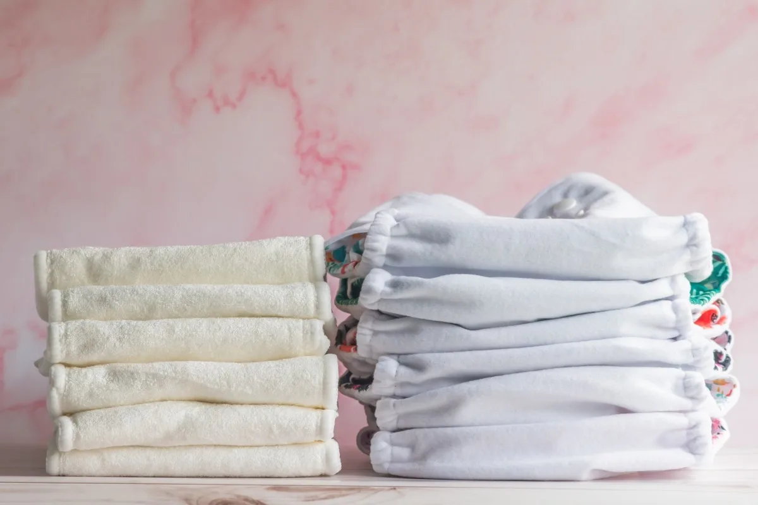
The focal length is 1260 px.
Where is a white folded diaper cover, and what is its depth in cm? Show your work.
Position in the image: (560, 396)
Endpoints: (375, 411), (736, 387)
Size in pixels = sqrt((736 - 375)^2 + (411 - 387)^2) = 362 px
True size: about 16.5 cm
Depth = focal length * true size / size in pixels = 1260 * 16.5 / 362 = 57.4 cm
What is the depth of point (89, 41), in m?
0.765
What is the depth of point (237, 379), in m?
0.575
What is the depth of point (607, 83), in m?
0.758
